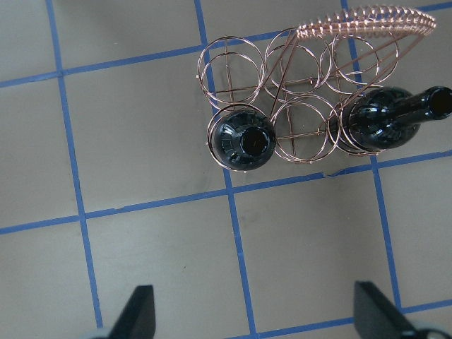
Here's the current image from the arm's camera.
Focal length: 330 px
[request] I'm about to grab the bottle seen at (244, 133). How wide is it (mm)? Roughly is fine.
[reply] 70
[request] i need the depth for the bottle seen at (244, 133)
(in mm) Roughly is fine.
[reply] 277
